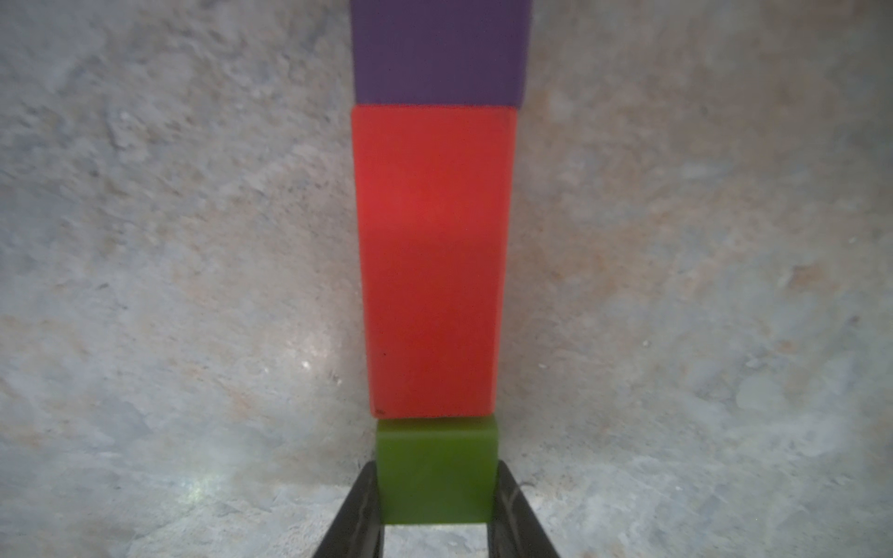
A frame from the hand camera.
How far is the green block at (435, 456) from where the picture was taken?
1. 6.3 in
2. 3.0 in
2
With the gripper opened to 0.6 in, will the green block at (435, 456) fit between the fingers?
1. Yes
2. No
2
